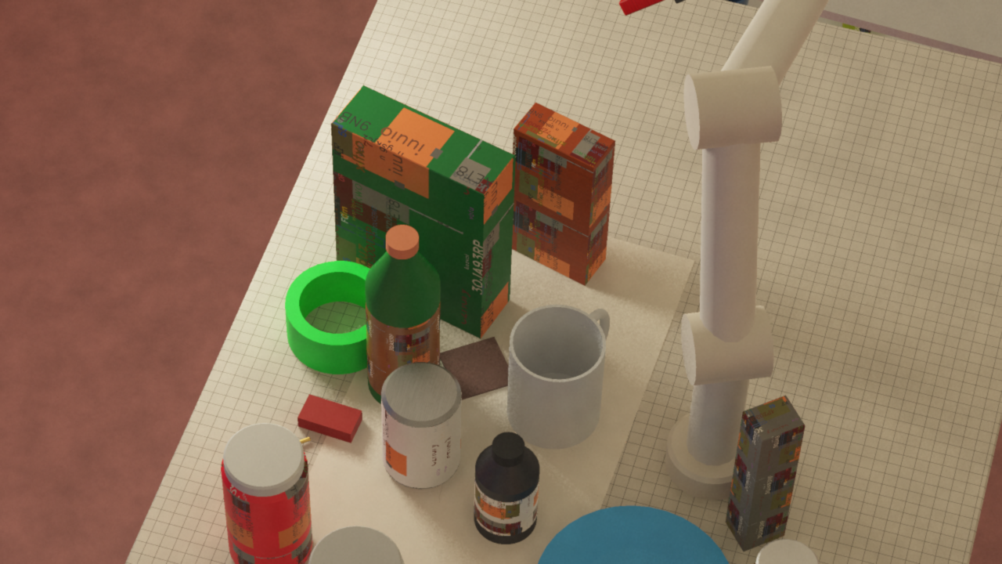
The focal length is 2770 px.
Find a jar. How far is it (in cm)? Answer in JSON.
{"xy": [267, 497], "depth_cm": 244.9}
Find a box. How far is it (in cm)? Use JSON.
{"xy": [561, 193], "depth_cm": 268.4}
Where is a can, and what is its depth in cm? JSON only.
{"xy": [421, 424], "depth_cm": 253.4}
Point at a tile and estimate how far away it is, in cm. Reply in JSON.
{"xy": [477, 366], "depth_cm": 270.5}
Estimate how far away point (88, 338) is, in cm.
379.6
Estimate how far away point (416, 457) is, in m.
2.573
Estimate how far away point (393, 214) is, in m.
2.655
